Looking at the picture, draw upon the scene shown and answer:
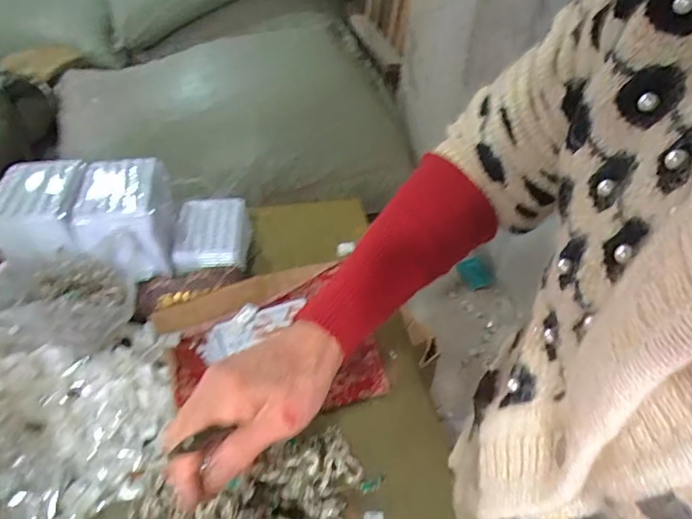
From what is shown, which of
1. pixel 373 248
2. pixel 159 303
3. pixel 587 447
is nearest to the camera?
pixel 587 447

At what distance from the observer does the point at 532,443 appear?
228mm

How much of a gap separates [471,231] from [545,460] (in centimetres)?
20.7

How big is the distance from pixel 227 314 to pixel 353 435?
23.1 centimetres

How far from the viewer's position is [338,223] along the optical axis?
811mm

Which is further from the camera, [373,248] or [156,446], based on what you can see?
[156,446]

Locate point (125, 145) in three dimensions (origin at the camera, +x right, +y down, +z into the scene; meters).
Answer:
(-0.719, -0.372, 1.509)

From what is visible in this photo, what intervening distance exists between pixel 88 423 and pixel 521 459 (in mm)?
453

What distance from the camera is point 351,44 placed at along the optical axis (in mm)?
2078

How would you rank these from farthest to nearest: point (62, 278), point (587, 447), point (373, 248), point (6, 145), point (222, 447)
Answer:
point (6, 145), point (62, 278), point (373, 248), point (222, 447), point (587, 447)

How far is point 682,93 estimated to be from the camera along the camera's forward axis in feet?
0.631

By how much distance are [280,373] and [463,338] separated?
1.449 m

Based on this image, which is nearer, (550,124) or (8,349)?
(550,124)

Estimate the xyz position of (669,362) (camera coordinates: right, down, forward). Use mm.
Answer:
(94, 30, 134)

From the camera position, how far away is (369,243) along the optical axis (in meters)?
0.362

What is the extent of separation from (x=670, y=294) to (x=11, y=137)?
67.09 inches

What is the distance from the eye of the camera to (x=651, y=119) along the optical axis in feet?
0.666

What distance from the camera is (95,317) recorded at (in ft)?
1.728

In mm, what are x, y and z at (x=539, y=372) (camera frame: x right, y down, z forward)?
(101, 59, 242)

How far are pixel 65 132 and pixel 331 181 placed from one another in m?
0.837

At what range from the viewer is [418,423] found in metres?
0.555

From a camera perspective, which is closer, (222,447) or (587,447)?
(587,447)

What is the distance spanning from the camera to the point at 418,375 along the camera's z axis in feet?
1.954
